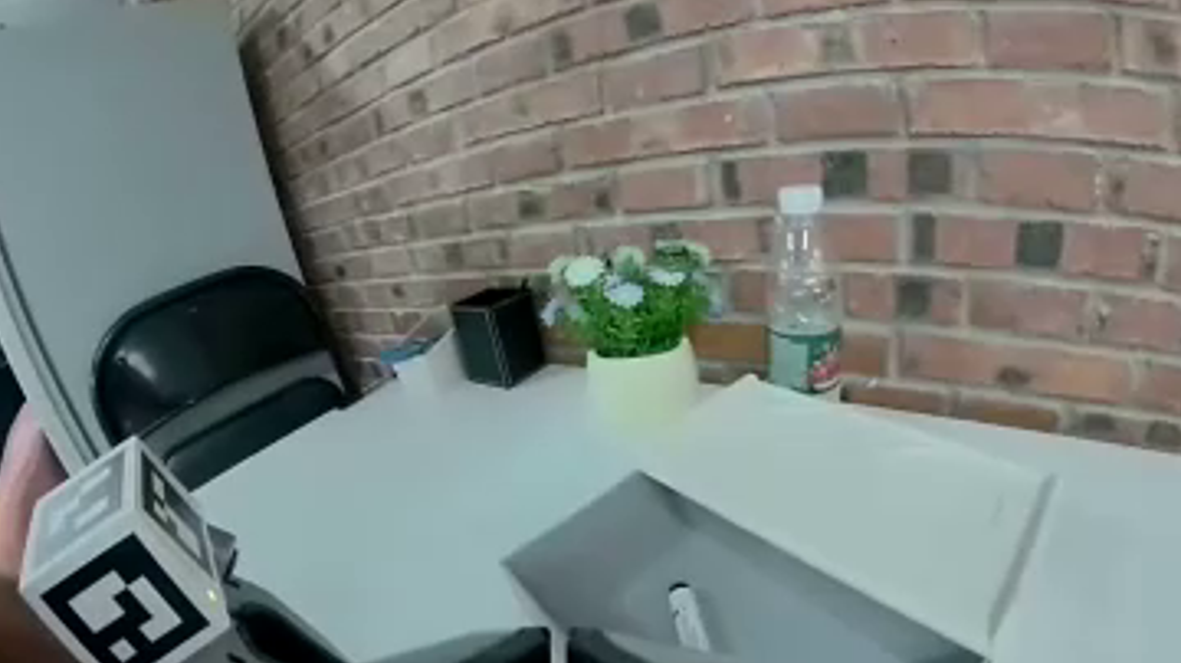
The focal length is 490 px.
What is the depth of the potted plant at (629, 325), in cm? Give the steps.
True size ≈ 18.7 cm
Edge pixels: (622, 249), (640, 425)
Size in pixels = √((640 - 622)² + (425 - 249)²) = 177 px
Distance from the camera = focal length · true size / size in pixels = 490 · 18.7 / 177 = 51.8 cm
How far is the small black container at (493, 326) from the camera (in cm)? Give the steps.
True size ≈ 11.3 cm
Edge pixels: (459, 345), (540, 330)
Size in pixels = √((540 - 459)² + (345 - 330)²) = 82 px
Distance from the camera = focal length · true size / size in pixels = 490 · 11.3 / 82 = 67.5 cm
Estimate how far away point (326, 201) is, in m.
0.894
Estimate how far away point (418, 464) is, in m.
0.536
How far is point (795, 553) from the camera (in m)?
0.242
